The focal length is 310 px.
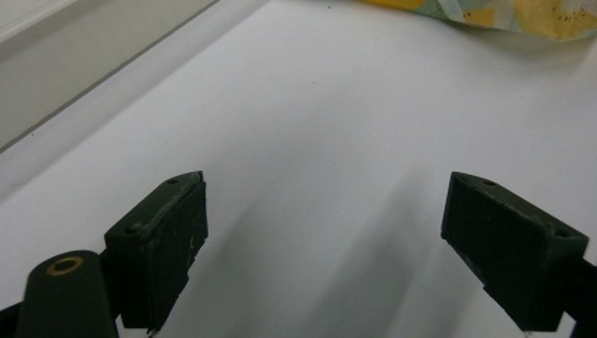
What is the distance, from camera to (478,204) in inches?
3.07

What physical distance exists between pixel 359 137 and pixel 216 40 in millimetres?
90

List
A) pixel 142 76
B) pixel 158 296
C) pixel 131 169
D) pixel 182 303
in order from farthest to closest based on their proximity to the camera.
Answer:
pixel 142 76 > pixel 131 169 > pixel 182 303 > pixel 158 296

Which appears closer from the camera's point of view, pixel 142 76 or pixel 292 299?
pixel 292 299

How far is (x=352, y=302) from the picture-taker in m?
0.107

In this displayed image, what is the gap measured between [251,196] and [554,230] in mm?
93

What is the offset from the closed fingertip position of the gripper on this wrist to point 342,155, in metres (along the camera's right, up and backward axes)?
(0.009, 0.012, -0.019)

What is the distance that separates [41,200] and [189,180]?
82mm

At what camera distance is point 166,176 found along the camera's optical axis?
4.92 inches

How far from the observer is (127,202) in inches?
4.71

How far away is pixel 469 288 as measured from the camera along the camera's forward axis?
0.110m

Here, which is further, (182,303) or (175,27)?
(175,27)

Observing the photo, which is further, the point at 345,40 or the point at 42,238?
the point at 345,40

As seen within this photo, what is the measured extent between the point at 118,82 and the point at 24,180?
0.187 ft

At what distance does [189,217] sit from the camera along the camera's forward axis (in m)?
0.077

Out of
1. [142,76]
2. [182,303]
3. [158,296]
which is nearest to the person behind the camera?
[158,296]

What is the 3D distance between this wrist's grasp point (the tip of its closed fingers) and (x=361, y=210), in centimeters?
2.0

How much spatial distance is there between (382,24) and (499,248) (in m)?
0.134

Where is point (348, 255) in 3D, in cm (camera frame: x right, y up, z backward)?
(1.9, -3.3, -11.4)

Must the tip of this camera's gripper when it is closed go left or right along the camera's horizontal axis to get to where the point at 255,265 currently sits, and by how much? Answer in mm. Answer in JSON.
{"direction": "left", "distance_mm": 26}

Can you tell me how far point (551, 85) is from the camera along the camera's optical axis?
0.150 metres

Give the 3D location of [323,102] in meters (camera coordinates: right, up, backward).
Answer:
(0.012, 0.031, -0.142)

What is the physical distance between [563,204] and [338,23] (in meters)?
0.134

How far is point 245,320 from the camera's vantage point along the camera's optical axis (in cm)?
10.3

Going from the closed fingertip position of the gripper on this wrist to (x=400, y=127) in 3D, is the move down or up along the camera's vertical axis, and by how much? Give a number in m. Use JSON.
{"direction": "up", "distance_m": 0.025}

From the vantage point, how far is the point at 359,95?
0.475 feet

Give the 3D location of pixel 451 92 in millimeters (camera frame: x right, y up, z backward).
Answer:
(75, 37, -147)
